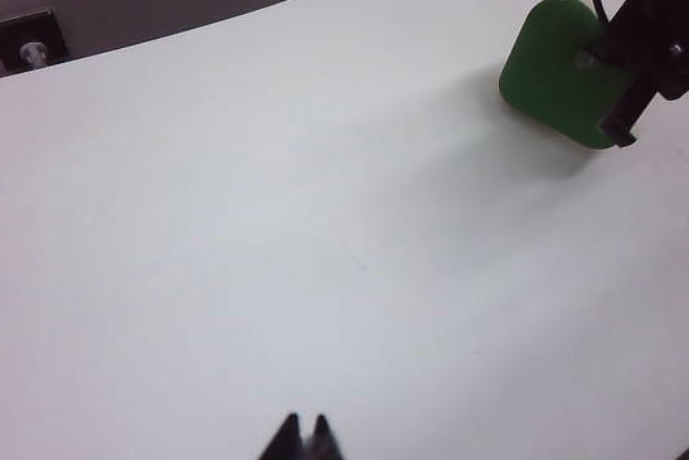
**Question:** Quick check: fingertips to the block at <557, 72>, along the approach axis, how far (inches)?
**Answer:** About 13.5 inches.

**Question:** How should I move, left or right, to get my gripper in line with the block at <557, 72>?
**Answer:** Right!

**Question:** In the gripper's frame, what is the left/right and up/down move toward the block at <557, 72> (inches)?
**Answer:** Right: 5.8 inches and down: 1.4 inches.

